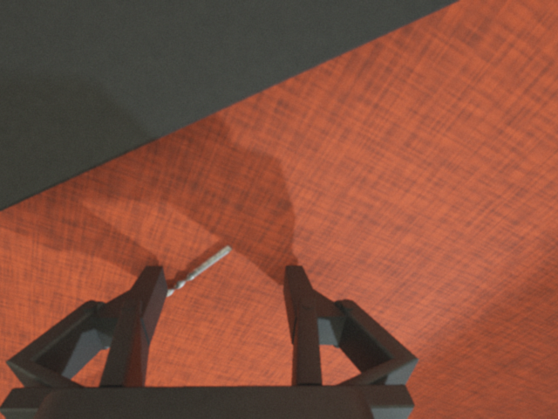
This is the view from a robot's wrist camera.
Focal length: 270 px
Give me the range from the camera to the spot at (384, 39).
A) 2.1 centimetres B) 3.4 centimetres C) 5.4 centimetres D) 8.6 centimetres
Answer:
D
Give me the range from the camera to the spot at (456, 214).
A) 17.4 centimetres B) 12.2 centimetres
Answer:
B
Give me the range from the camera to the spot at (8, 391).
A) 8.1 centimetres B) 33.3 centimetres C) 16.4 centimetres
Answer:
C
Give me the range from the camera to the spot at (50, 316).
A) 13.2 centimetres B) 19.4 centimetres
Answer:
A
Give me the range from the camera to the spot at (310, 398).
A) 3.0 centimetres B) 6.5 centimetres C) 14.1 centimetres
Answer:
B
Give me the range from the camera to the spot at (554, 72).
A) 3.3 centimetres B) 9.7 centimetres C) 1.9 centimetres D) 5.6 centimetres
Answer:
B
